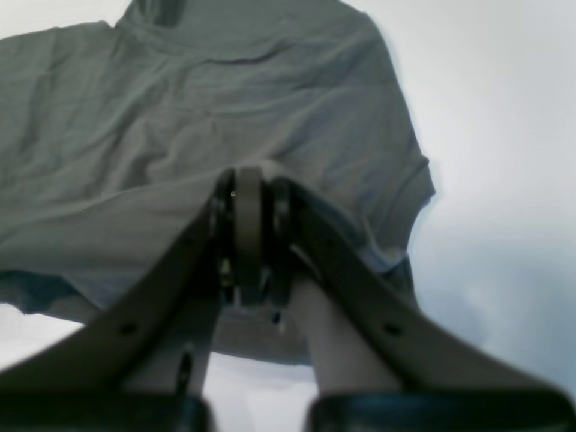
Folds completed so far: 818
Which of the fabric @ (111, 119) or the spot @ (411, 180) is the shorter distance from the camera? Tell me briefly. The spot @ (411, 180), I think.
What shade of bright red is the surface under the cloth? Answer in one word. White
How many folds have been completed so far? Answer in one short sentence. So far, 818 folds have been completed.
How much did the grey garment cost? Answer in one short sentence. The photo doesn't show what the garment cost, so I can't tell.
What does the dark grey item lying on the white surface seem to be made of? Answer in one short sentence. It seems to be made of soft fabric.
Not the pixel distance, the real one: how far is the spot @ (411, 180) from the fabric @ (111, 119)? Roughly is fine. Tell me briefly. approx 241 mm
